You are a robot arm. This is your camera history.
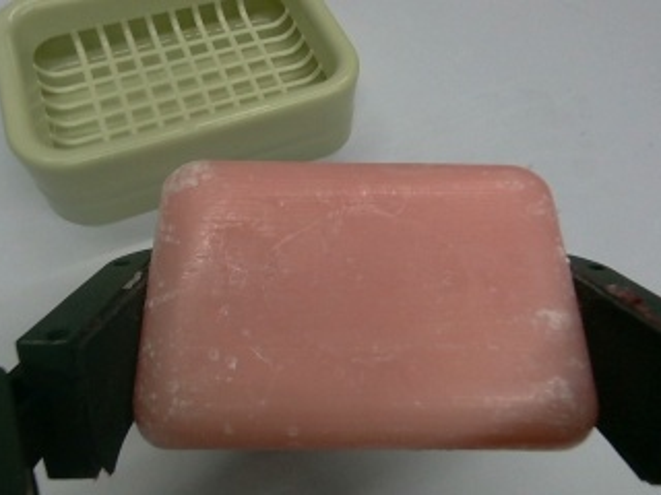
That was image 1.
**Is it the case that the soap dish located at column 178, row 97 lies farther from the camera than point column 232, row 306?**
yes

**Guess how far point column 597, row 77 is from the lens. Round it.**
22 cm

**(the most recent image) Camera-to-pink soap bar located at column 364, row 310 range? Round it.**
7 cm

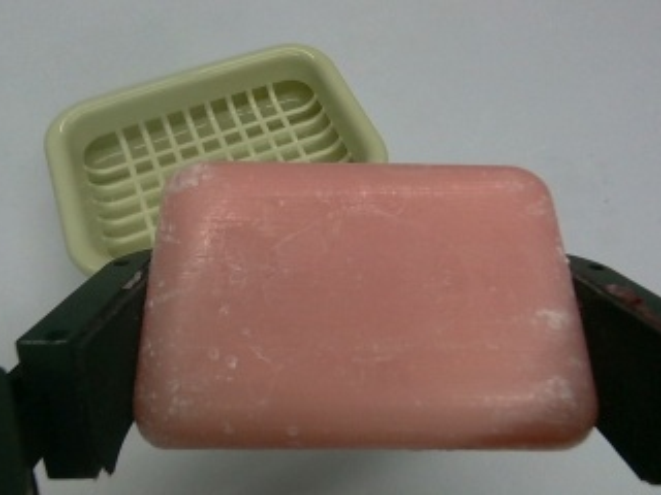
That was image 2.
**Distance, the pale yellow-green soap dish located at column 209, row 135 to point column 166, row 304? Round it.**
14 cm

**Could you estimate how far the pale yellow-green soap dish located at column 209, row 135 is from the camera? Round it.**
19 cm

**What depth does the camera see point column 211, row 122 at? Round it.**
19 cm

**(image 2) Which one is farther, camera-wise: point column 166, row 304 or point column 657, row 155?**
point column 657, row 155

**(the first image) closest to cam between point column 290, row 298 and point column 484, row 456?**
point column 290, row 298

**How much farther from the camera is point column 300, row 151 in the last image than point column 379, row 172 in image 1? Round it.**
11 cm

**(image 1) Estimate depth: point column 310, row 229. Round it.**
8 cm

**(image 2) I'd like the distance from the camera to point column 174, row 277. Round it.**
7 cm

